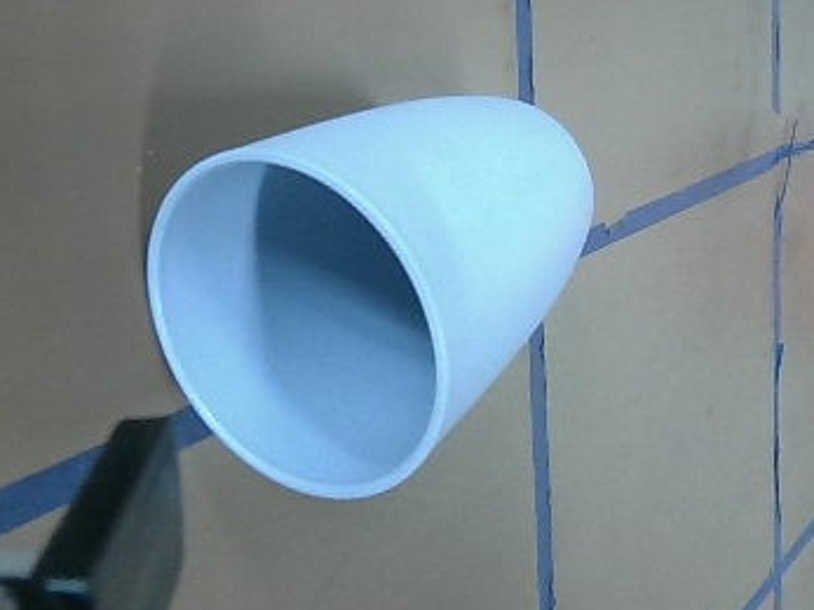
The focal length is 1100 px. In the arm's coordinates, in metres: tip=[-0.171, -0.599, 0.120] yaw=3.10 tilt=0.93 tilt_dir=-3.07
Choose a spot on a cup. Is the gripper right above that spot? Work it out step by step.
Cup: pixel (338, 324)
Spot straight below the gripper: (53, 314)
Gap right in the image ≈ 0.073 m
Gap up in the image ≈ -0.016 m
Image right, in the arm's axes = (cos(yaw), sin(yaw)) = (cos(3.10), sin(3.10)) = (-0.999, 0.042)
Image up, in the arm's axes = (-sin(yaw), cos(yaw)) = (-0.042, -0.999)
Move = gap right · image right + gap up · image up = 0.073 · (-0.999, 0.042) + (-0.016) · (-0.042, -0.999) = (-0.072, 0.019) m
New position = tip + move = (-0.171, -0.599) + (-0.072, 0.019) = (-0.243, -0.580) m
Length of the move = √((-0.072)² + 0.019²) = 0.074 m
Lined up (within 0.02 m)? 0.074 ≥ 0.02, so no
